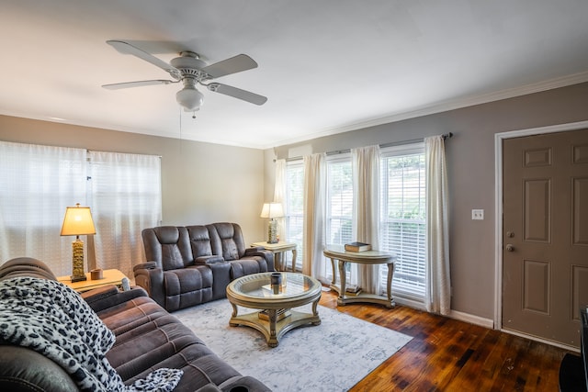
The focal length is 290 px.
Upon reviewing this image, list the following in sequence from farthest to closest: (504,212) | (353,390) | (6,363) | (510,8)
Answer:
(504,212)
(353,390)
(510,8)
(6,363)

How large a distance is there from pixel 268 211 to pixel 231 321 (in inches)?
87.7

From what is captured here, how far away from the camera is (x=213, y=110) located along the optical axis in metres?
3.54

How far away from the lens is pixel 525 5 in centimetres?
163

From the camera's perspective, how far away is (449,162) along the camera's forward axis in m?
3.32

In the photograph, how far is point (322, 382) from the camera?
84.4 inches

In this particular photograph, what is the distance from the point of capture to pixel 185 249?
4066 millimetres

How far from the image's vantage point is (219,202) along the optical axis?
206 inches

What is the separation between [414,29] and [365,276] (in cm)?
303

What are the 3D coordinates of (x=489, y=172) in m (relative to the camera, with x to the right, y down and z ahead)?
(2.06, -0.25, 3.04)

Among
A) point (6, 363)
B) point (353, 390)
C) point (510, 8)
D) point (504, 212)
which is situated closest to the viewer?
point (6, 363)

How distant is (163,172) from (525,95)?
4735 millimetres

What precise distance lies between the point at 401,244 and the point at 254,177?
3.15 metres

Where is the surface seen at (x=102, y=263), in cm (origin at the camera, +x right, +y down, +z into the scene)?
(-261, 91, 392)

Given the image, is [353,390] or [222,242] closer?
[353,390]

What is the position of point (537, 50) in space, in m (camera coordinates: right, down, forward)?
(1.80, -1.08, 2.12)

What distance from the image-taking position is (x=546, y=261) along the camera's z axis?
8.91ft

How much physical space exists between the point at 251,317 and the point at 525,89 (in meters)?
3.57

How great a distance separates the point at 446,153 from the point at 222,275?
3.18 meters

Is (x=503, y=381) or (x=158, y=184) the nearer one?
(x=503, y=381)

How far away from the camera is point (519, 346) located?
2646 mm

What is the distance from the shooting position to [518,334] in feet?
9.36

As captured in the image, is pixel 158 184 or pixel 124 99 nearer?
pixel 124 99
